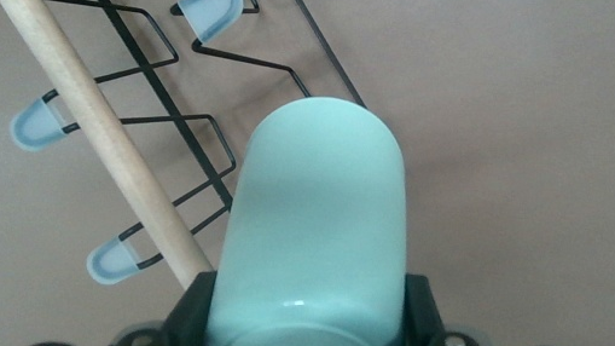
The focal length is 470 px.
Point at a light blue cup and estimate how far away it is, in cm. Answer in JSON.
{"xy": [303, 333], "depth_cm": 11.7}
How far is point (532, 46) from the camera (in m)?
0.314
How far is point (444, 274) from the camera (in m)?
0.354
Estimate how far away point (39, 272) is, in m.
0.417
